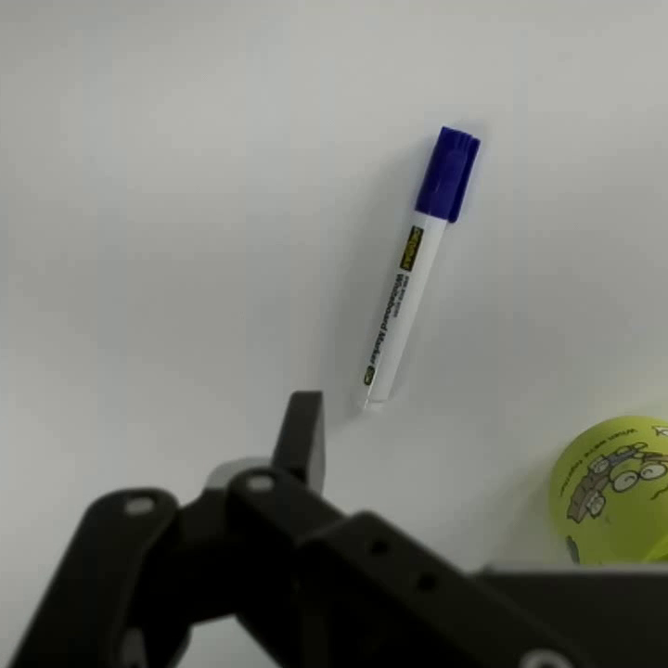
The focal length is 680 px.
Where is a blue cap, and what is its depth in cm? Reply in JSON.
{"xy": [447, 174], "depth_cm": 29.3}
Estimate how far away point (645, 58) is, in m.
0.297
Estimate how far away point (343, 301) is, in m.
0.317
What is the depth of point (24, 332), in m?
0.314
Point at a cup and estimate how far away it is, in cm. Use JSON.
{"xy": [633, 516], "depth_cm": 27.1}
